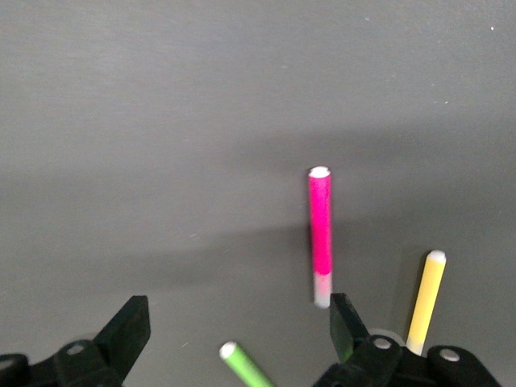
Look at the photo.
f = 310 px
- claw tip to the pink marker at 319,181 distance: 12.8 centimeters
